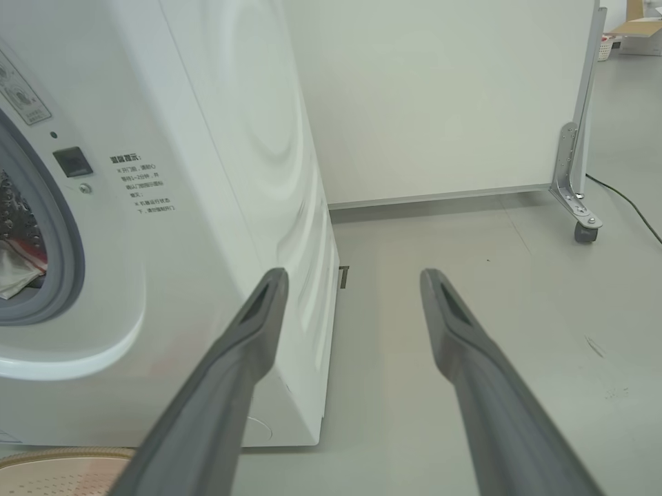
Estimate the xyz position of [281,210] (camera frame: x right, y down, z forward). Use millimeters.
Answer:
(-65, -49, 446)

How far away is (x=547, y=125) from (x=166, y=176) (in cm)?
87.7

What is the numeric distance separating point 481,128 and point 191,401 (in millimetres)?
910

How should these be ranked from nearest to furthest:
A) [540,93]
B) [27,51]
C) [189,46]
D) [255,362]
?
1. [255,362]
2. [27,51]
3. [189,46]
4. [540,93]

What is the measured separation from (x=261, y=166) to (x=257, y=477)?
45.2cm

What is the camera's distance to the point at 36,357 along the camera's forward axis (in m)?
0.413

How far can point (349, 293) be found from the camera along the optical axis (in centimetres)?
79.5

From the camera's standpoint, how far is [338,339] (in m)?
0.680

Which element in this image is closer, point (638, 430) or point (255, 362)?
point (255, 362)

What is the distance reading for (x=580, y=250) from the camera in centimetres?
76.8

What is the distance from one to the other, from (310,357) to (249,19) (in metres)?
0.440

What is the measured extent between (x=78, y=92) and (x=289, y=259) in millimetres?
285

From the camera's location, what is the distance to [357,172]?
0.921 metres

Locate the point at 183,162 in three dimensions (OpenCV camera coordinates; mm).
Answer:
(-104, -60, 243)

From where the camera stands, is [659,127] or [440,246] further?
[659,127]

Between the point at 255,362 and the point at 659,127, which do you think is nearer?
the point at 255,362

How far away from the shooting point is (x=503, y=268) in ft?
2.517

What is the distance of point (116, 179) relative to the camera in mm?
249

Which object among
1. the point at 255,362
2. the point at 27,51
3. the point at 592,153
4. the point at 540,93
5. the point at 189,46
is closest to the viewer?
the point at 255,362

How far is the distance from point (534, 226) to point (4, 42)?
39.15 inches

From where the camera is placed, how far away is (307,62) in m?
0.783

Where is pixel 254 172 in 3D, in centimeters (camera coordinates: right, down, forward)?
(-8.3, -8.1, 37.2)

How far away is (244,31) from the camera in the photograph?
1.271 feet
